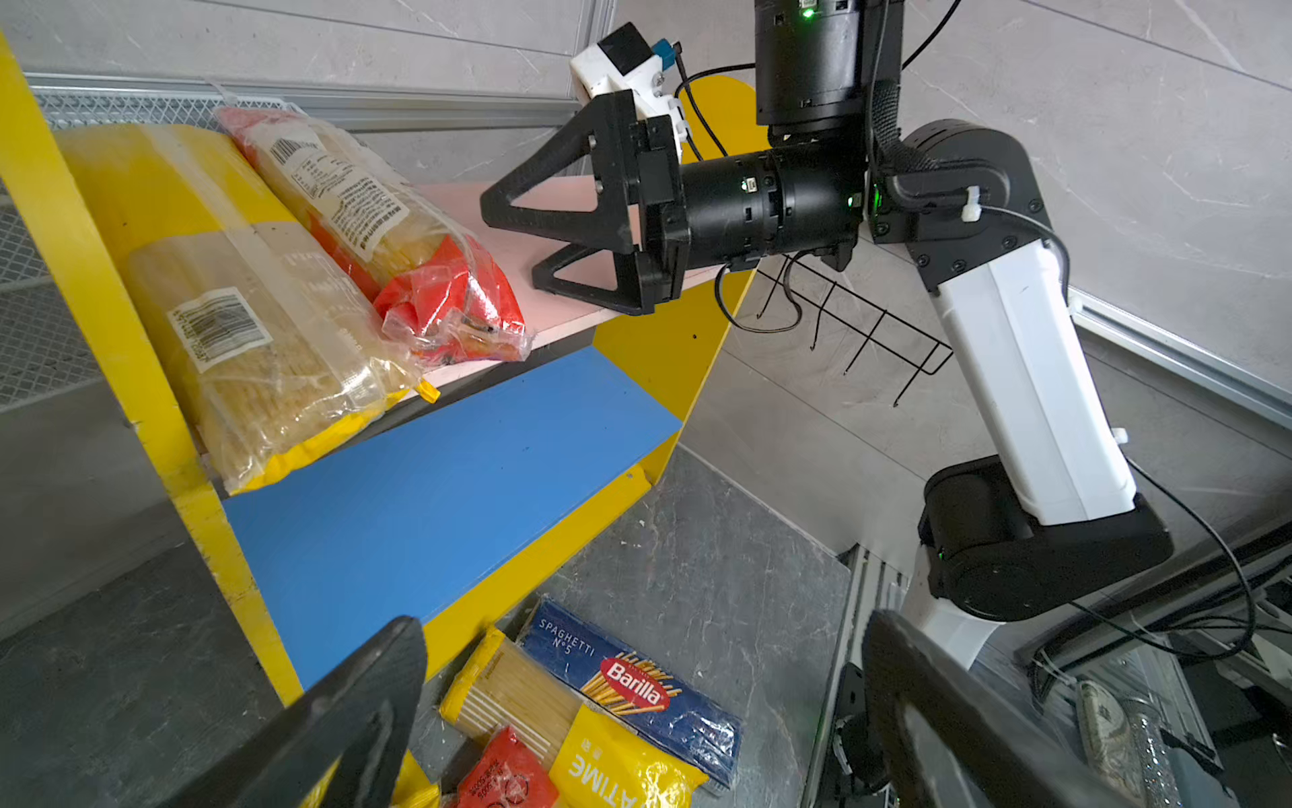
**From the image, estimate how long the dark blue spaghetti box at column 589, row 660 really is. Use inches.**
Around 10.5 inches long.

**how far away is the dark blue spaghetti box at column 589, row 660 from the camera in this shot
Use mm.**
Depth: 505 millimeters.

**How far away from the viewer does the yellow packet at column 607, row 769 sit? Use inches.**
17.6 inches from the camera.

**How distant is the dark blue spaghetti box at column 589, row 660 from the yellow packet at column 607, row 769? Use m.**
approx 0.093 meters

